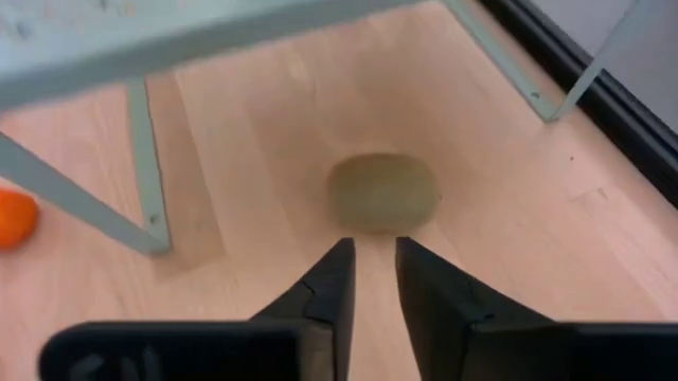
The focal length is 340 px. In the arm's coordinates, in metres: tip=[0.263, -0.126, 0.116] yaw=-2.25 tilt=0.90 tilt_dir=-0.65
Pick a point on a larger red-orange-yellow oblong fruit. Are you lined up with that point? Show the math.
Larger red-orange-yellow oblong fruit: pixel (17, 202)
Spot straight below the gripper: (362, 320)
Gap right in the picture ≈ -0.236 m
Gap up in the picture ≈ 0.071 m
Picture right, in the arm's axes = (cos(yaw), sin(yaw)) = (cos(-2.25), sin(-2.25)) = (-0.628, -0.778)
Picture up, in the arm's axes = (-sin(yaw), cos(yaw)) = (0.778, -0.628)
Move = gap right · picture right + gap up · picture up = -0.236 · (-0.628, -0.778) + 0.071 · (0.778, -0.628) = (0.203, 0.139) m
New position = tip + move = (0.263, -0.126) + (0.203, 0.139) = (0.466, 0.013) m
Distance to move = √(0.203² + 0.139²) = 0.246 m
Lined up (within 0.02 m)? 0.246 ≥ 0.02, so no
